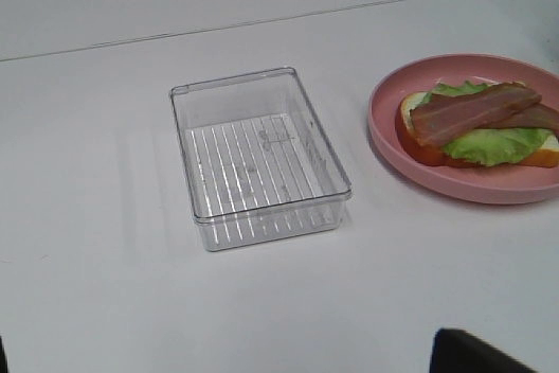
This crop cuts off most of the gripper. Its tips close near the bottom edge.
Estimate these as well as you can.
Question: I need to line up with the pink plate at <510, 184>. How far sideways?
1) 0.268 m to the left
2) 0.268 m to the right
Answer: 2

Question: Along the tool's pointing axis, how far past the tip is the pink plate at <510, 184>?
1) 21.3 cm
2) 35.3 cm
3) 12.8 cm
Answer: 2

